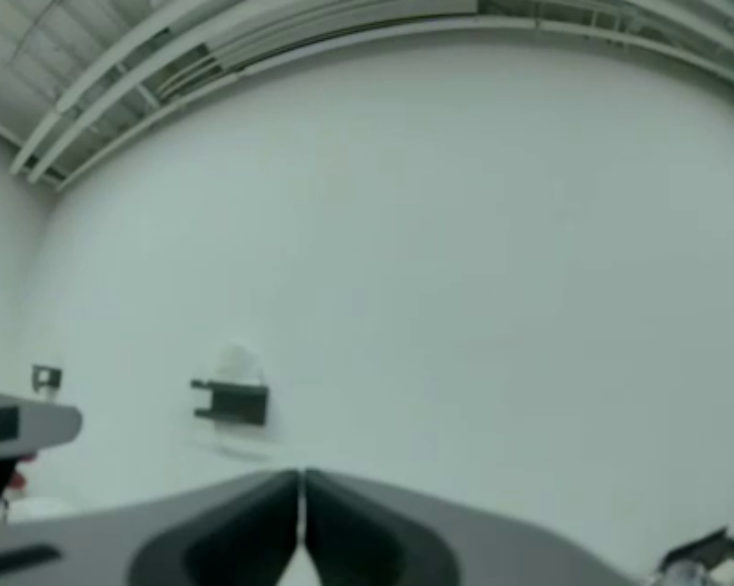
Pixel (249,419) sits 547 millimetres from the camera.
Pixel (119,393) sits 624 millimetres from the camera.
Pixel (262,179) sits 835 millimetres from the camera.
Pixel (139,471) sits 517 millimetres from the camera.
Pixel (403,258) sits 653 millimetres from the camera.
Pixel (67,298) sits 867 millimetres from the camera.
